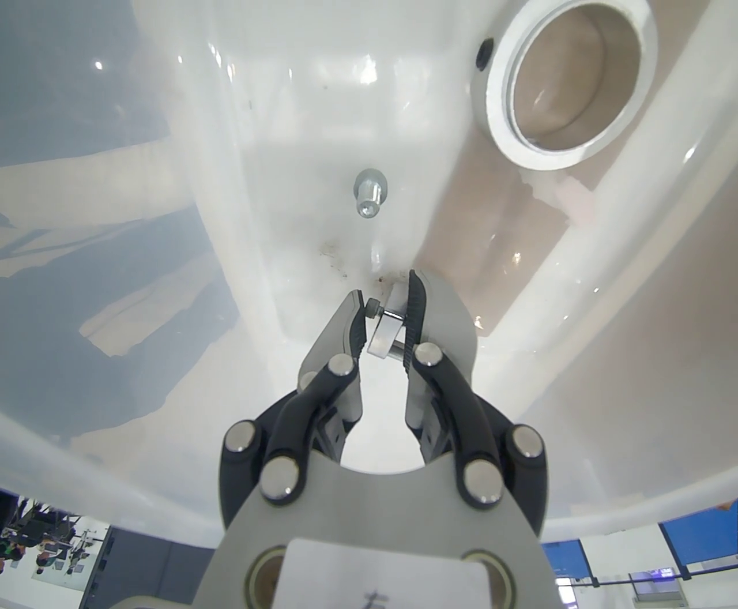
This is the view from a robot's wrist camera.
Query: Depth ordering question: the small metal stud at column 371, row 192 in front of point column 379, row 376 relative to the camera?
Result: Yes.
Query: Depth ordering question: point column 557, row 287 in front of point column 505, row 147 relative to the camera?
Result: No.
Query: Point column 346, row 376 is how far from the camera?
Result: 3 inches.
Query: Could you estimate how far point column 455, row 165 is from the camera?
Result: 4 inches.
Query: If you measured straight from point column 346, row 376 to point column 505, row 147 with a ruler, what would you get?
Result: 4 inches.
